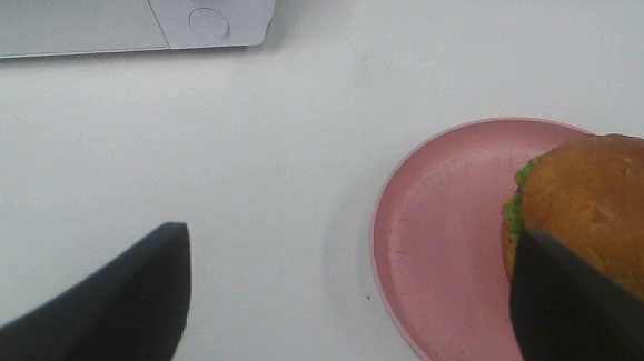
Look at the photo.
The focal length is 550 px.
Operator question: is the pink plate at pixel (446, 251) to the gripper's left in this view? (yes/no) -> No
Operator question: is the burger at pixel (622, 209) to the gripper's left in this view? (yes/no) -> No
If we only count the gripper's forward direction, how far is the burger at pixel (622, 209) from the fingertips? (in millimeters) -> 143 millimeters forward.
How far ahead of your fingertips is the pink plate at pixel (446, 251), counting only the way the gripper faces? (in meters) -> Estimated 0.219 meters.
